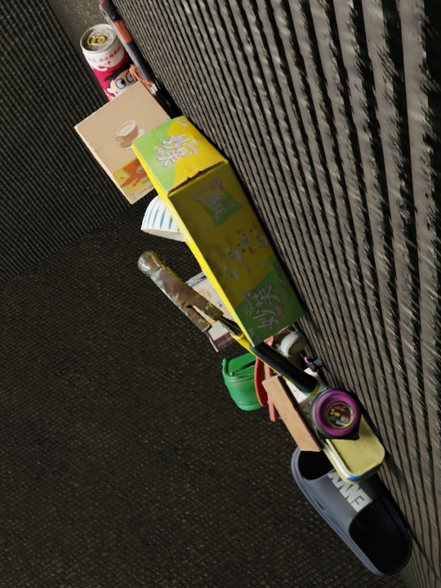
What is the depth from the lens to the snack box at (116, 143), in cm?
86.8
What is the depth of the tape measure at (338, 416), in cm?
82.7
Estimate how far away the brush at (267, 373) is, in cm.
113.8
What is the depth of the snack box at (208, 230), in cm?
79.6
